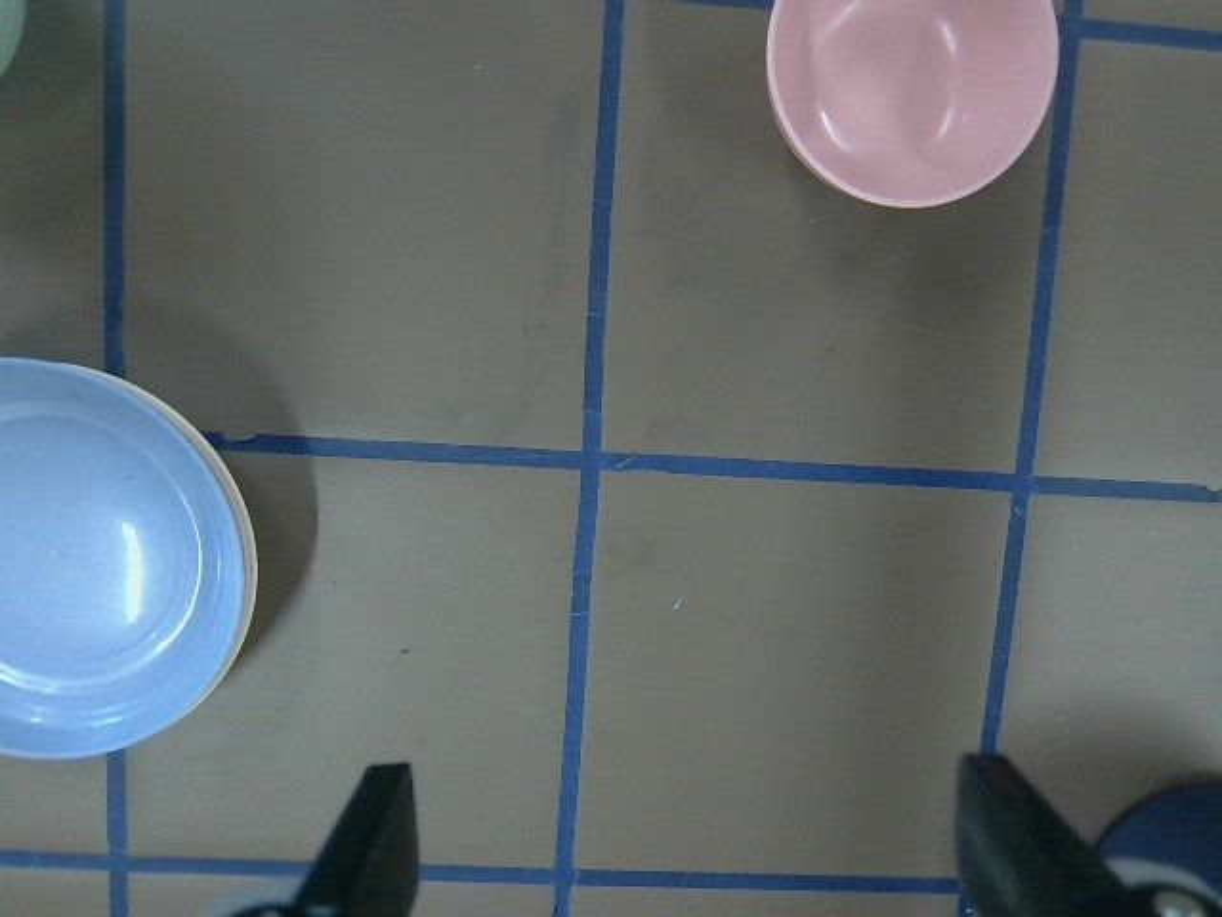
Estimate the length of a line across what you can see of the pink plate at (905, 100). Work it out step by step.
Physical size ≈ 12.8 cm
Opposite edges: (772, 104), (1047, 104)
Size in the image = 1047 − 772 = 275 px
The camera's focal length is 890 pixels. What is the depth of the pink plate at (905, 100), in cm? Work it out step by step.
Distance from the camera = focal length × physical size / size in the image = 890 × 12.8 / 275 = 41.4 cm
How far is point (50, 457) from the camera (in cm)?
43.6
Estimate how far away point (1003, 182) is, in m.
0.463
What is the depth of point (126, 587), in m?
0.449
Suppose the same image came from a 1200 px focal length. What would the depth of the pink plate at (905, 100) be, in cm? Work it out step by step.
Distance from the camera = focal length × physical size / size in the image = 1200 × 12.8 / 275 = 55.9 cm
